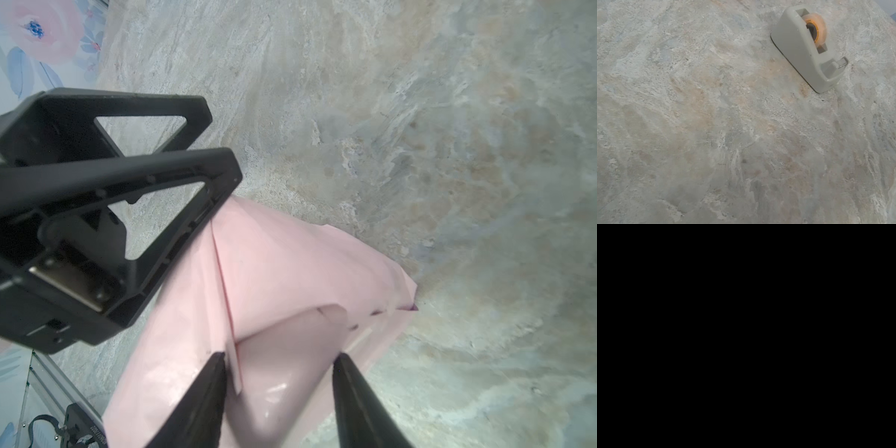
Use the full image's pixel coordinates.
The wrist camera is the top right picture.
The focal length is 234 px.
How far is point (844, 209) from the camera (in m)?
0.258
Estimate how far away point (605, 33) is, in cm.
26.8
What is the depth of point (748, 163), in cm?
24.7
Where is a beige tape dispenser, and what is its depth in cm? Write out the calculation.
Location: (810, 47)
Edges: (783, 13), (839, 79)
Size in pixels = sqrt((839 - 783)**2 + (79 - 13)**2) = 87 px
True size ~ 12.0 cm
Depth = focal length * true size / size in pixels = 234 * 12.0 / 87 = 32.3 cm
